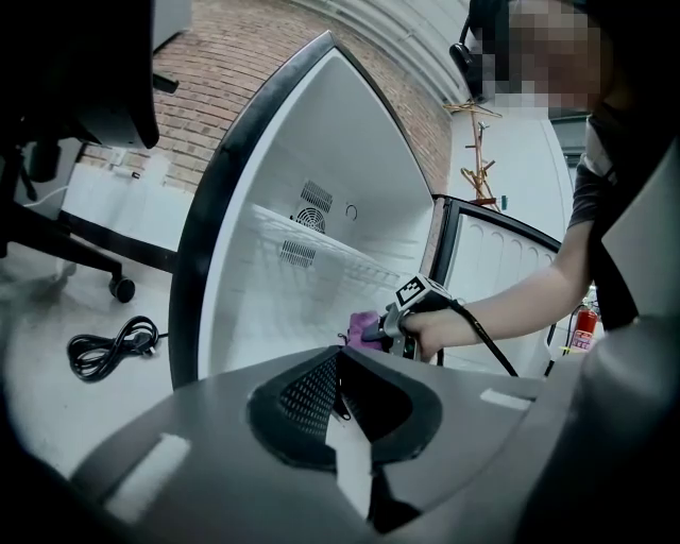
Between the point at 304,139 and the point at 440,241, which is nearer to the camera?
the point at 304,139

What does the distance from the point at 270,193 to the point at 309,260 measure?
0.169m

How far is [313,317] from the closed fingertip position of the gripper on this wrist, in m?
0.314

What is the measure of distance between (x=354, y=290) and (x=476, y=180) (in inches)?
30.92

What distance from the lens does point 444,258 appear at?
31.3cm

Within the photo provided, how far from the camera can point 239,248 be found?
0.266 metres

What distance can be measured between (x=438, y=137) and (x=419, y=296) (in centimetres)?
192.1

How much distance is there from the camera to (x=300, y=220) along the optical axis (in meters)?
0.339

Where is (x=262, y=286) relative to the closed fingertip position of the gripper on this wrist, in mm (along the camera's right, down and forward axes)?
(-164, -19, 200)

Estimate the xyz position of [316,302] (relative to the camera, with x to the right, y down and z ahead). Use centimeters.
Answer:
(-6.0, 8.5, 40.5)

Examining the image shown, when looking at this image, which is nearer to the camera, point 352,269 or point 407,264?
point 407,264

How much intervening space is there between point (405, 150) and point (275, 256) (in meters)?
0.310

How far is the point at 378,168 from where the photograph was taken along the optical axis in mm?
294

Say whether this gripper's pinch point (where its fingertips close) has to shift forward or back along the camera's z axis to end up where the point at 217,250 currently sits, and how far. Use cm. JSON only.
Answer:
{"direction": "back", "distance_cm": 2.2}

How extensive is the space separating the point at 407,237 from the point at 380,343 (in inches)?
9.92

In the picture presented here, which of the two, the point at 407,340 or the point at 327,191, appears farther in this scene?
the point at 327,191

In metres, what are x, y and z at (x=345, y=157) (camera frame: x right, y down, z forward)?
(0.013, -0.229, 0.291)

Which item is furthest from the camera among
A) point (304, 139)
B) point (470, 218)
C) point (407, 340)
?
point (470, 218)

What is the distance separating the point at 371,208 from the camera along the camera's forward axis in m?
0.445

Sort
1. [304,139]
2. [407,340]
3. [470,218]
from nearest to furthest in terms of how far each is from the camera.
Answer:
[407,340]
[304,139]
[470,218]

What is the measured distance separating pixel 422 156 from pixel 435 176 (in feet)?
0.760

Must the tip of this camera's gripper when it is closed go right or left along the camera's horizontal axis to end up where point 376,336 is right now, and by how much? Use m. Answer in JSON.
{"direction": "right", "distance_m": 0.063}

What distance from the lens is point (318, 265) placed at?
389mm

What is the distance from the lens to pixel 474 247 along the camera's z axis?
11.74 inches

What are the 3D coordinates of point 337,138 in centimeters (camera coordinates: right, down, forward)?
(-0.4, -23.6, 24.2)

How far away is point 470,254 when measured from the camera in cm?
29.9

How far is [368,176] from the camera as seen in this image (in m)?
0.335
